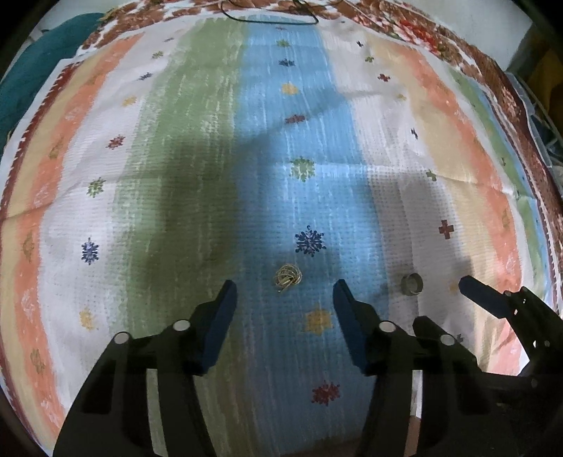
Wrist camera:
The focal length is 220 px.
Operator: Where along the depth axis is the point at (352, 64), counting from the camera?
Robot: 23.2 centimeters
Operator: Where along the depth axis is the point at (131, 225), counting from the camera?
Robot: 14.0 centimeters
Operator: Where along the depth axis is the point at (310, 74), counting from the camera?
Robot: 21.3 centimeters
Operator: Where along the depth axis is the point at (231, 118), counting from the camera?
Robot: 17.9 centimeters
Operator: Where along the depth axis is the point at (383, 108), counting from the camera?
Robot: 20.5 centimeters
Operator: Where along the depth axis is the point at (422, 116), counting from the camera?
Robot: 22.0 centimeters
